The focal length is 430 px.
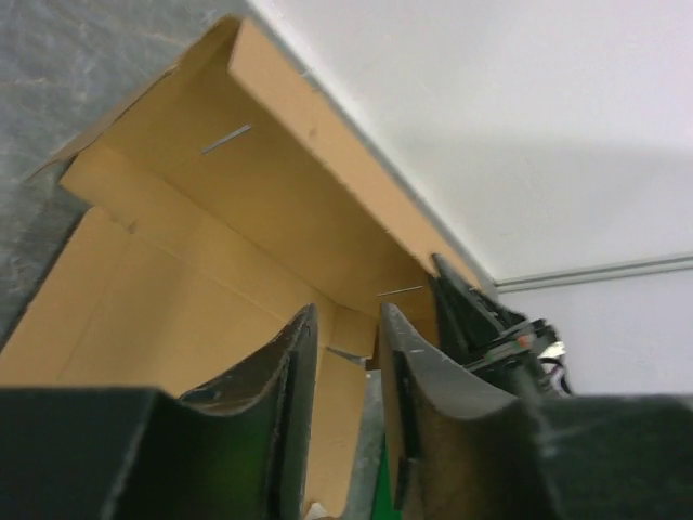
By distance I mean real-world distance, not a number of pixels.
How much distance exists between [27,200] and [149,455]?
1.085 ft

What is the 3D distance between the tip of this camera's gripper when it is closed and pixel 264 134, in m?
0.187

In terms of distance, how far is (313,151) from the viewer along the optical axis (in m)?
0.243

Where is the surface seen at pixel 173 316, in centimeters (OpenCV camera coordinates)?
(-15.1, 4.7, 35.7)

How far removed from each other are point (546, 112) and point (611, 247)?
1.388ft

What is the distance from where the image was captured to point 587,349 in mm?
919

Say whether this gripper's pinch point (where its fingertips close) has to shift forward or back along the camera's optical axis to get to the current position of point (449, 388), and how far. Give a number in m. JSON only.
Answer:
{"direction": "back", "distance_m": 0.070}

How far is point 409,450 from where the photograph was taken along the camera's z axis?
74 millimetres

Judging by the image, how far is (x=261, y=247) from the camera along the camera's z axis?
0.445 m

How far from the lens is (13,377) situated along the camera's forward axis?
0.864ft

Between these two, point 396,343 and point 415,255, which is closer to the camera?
point 396,343

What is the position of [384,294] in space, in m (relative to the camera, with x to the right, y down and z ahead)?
(0.036, 0.037, 0.481)

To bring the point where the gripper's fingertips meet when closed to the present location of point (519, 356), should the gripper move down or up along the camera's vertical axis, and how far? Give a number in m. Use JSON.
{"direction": "down", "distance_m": 0.050}

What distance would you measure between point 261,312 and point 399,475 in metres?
0.361

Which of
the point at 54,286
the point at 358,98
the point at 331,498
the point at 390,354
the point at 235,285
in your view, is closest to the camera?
the point at 390,354

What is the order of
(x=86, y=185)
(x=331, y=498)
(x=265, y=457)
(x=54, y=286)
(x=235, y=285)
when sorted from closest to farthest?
(x=265, y=457) → (x=54, y=286) → (x=86, y=185) → (x=235, y=285) → (x=331, y=498)

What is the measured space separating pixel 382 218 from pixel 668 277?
884 millimetres

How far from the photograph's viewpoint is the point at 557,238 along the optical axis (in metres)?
0.889

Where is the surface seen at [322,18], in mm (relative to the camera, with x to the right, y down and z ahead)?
(-40, -309, 538)

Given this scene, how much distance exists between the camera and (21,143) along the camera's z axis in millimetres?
289

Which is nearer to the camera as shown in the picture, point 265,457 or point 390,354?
point 265,457

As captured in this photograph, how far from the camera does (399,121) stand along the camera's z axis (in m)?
0.670

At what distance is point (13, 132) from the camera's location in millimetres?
286

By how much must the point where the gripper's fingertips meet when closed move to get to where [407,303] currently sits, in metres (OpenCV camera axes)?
(0.065, 0.030, 0.341)

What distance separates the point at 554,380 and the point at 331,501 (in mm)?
267

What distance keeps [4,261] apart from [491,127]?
618mm

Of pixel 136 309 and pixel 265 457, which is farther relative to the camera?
pixel 136 309
